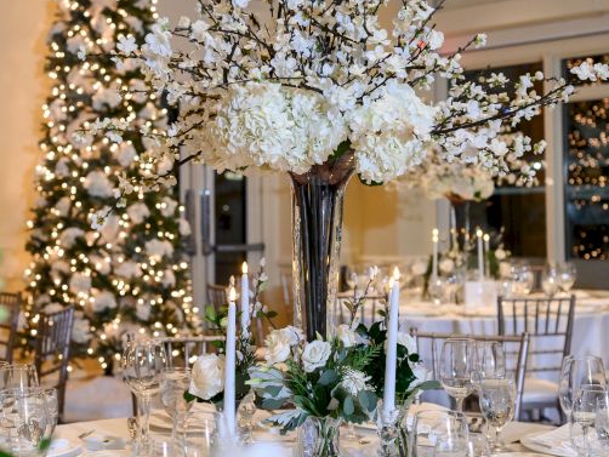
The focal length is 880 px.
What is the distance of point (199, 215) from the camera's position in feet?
27.6

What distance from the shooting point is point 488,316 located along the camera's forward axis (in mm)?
4992

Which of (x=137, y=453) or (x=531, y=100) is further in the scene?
(x=531, y=100)

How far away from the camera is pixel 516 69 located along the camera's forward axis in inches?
308

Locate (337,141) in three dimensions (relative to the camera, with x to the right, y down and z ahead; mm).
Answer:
(71, -186, 1883)

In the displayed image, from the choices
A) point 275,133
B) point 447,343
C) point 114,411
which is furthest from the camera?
point 114,411

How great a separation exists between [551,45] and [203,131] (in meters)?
6.08

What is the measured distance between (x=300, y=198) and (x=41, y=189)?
189 inches

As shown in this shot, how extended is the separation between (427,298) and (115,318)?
7.47 feet

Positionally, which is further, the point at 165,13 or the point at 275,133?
the point at 165,13

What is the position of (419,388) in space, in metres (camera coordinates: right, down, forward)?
(0.23, 0.32, 1.81)

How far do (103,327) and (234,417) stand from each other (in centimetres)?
482

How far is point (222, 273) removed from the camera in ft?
28.3

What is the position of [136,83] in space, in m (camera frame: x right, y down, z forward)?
(-0.44, -0.38, 2.30)

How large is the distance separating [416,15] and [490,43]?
6057 mm

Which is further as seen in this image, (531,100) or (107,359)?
(107,359)

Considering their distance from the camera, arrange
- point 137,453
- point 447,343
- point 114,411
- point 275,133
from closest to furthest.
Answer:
point 137,453 → point 275,133 → point 447,343 → point 114,411

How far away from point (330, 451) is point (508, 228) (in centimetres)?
654

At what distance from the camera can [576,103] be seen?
7.54 meters

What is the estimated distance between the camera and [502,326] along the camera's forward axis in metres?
4.72

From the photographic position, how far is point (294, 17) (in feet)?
6.23

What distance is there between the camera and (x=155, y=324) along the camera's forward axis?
21.4 feet

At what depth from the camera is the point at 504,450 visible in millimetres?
2130
